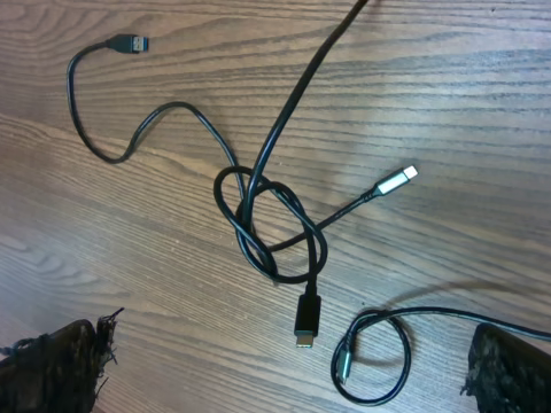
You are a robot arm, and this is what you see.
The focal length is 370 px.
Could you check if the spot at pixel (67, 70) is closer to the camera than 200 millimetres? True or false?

false

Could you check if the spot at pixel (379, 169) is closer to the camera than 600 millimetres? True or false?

true

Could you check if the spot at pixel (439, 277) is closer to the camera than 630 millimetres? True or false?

true

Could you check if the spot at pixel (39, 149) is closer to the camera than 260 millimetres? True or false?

false

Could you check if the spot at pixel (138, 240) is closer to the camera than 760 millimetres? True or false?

true

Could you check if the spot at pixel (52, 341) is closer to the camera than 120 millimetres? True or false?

true

